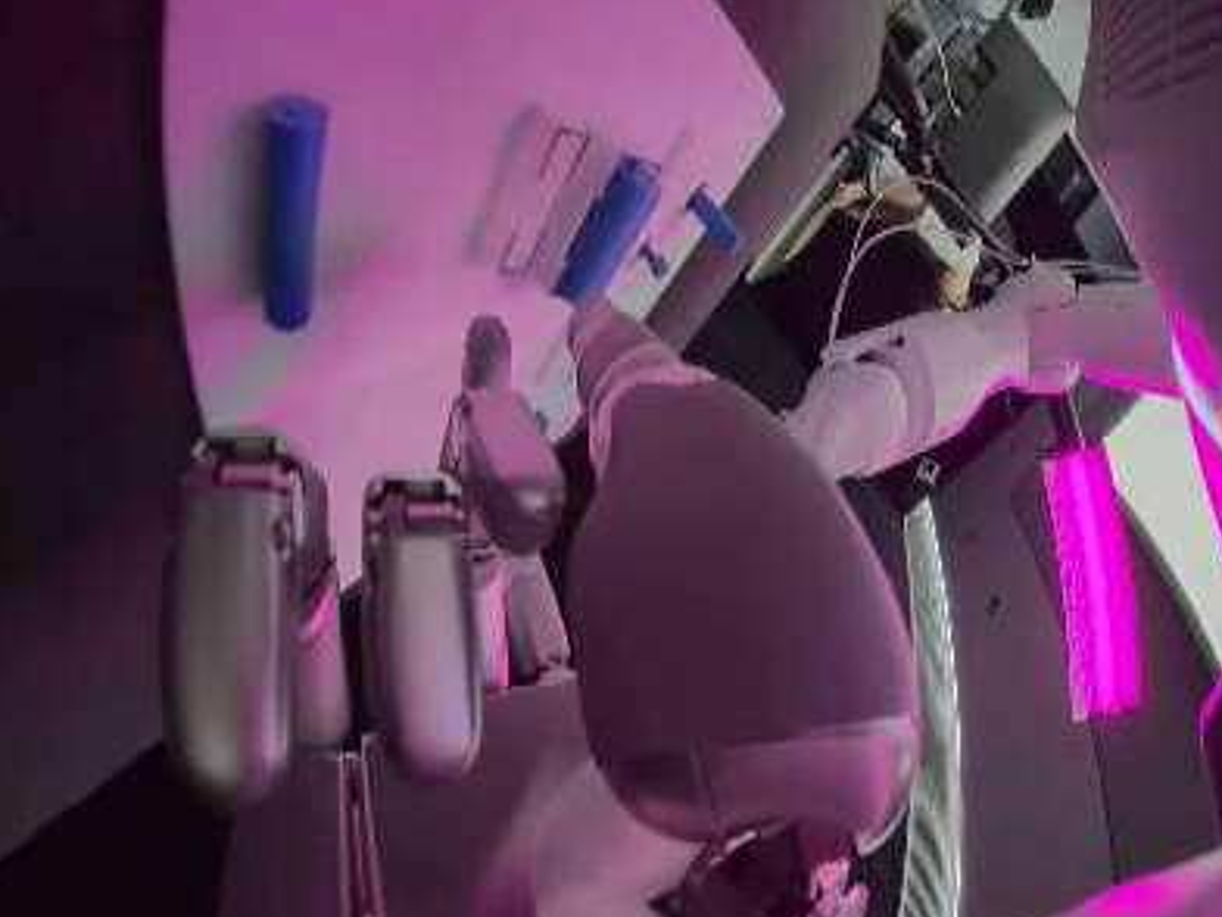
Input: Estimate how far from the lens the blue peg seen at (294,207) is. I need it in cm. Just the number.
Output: 7.7
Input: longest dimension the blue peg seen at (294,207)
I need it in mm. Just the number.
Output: 48
